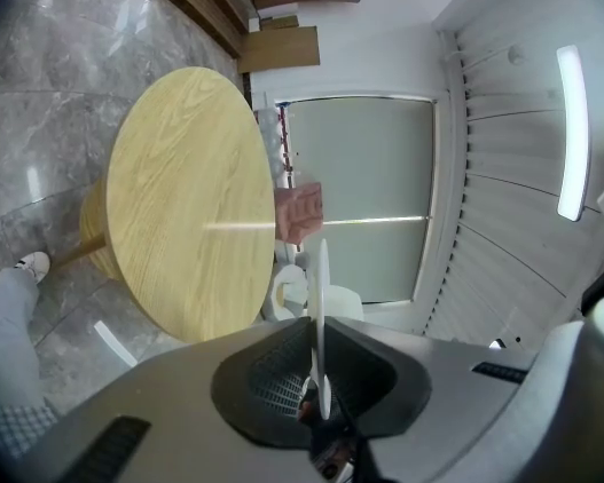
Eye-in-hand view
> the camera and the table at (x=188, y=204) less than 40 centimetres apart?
yes
